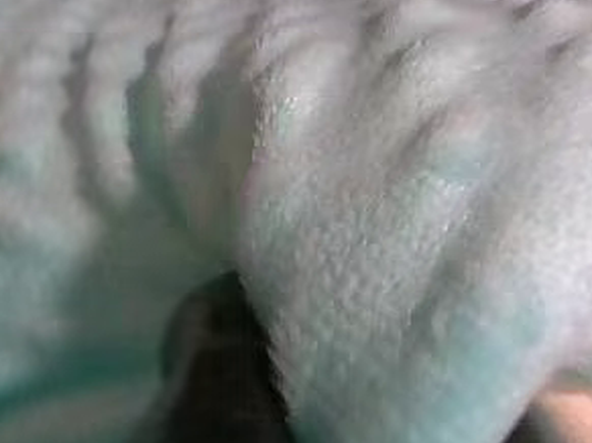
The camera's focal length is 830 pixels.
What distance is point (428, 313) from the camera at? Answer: 2.5in
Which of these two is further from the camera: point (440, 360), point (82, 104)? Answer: point (82, 104)
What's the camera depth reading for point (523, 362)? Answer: 2.5in
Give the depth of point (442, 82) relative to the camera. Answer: 3.3in
